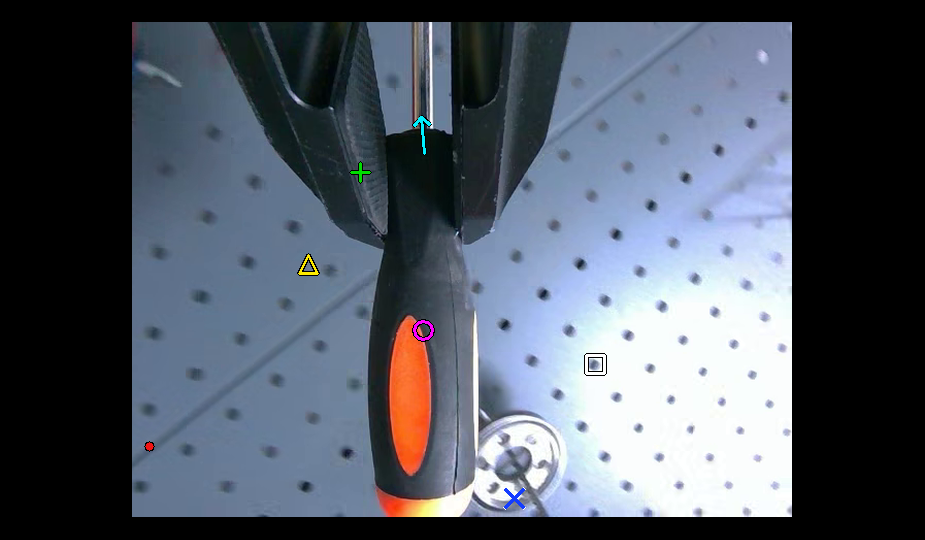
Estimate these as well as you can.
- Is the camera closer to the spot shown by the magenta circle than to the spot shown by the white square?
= yep
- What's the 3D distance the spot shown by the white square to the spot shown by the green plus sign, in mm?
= 224
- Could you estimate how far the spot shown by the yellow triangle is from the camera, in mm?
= 212
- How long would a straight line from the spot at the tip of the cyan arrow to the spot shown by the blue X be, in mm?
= 217
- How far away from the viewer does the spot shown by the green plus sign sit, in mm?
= 71
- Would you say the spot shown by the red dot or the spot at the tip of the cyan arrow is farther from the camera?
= spot shown by the red dot
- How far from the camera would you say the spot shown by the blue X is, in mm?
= 230
